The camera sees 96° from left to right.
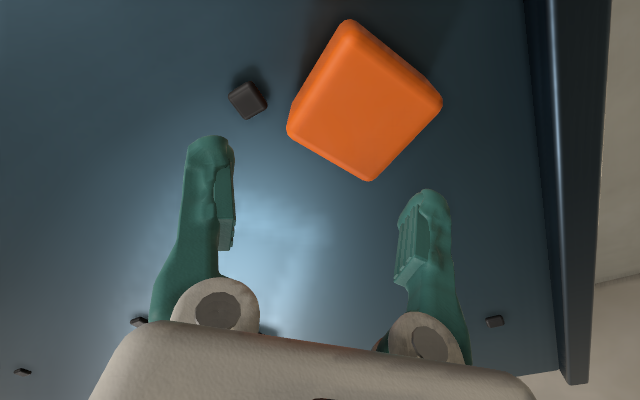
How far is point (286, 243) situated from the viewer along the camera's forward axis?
250 mm

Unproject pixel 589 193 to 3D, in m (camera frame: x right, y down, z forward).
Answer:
(0.173, -0.004, 0.186)

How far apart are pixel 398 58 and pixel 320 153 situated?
0.188ft

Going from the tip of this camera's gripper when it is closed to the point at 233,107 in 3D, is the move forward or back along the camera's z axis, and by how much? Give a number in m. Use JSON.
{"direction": "forward", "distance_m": 0.051}

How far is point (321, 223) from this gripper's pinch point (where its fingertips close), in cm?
11.4

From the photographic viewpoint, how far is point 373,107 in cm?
13.4

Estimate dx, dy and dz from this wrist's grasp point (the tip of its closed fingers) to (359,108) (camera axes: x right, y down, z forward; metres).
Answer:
(0.017, -0.036, 0.011)

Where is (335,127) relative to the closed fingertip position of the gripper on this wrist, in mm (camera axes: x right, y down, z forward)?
(6, -28, 18)

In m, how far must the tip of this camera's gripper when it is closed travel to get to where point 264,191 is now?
0.101

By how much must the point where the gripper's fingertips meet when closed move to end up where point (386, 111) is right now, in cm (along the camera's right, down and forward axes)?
(3.0, -3.4, 1.2)

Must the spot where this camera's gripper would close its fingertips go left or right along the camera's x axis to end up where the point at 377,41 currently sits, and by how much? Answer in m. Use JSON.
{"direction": "right", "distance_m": 0.025}

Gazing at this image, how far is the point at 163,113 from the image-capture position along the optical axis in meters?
0.177

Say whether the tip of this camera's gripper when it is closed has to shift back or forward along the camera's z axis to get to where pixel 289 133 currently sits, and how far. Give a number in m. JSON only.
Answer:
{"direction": "forward", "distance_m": 0.022}

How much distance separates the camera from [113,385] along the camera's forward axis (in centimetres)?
3.7

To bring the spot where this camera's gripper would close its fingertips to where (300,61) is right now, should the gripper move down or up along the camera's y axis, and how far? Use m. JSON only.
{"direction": "up", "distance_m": 0.068}

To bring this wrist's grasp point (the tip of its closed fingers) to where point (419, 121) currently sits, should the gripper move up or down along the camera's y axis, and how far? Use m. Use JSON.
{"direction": "up", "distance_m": 0.030}

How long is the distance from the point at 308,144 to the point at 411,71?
5.8 cm

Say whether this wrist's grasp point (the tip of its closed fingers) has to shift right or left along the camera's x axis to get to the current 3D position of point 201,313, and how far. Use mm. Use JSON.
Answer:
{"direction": "left", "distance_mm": 26}

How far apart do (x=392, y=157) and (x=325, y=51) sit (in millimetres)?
62

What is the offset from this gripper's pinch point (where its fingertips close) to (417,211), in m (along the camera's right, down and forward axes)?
(0.036, 0.011, -0.010)
